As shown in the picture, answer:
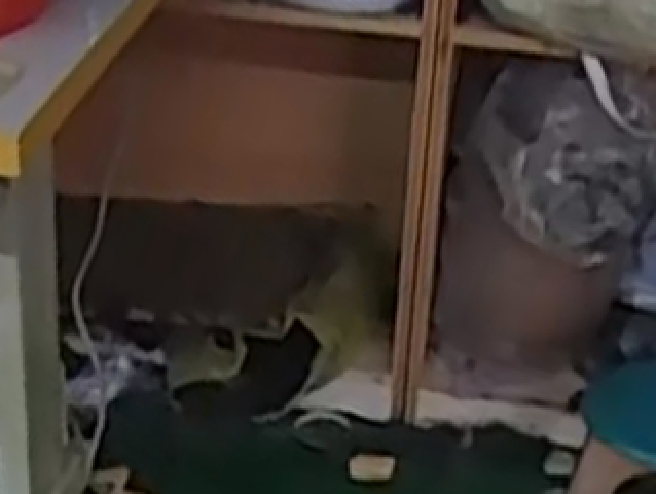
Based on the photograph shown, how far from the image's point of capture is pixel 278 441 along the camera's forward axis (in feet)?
6.353

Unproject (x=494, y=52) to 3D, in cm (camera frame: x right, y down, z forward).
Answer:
(19.4, -22.7, 176.9)

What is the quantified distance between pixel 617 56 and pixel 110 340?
2.529 ft

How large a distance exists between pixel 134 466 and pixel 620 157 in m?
0.684

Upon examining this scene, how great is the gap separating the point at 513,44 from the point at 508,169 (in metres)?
0.183

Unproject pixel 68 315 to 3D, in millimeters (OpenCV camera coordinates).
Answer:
(-310, 82, 1817)

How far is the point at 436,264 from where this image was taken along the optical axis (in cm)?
195.4

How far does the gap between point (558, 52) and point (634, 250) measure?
0.955 ft

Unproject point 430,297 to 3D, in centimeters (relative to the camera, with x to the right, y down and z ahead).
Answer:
(13.1, 6.4, 195.4)

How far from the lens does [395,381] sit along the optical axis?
200.0 centimetres

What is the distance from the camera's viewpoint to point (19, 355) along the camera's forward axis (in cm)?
160.1

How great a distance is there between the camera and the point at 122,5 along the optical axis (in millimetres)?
1494

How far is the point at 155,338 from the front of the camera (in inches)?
78.90

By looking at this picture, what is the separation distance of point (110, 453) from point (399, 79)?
1.899ft

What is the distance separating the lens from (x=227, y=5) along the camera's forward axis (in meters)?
1.789

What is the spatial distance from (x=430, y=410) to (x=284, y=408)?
7.63 inches

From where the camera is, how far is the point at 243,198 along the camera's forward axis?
6.995 feet

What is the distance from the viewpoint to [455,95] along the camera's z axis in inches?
73.13
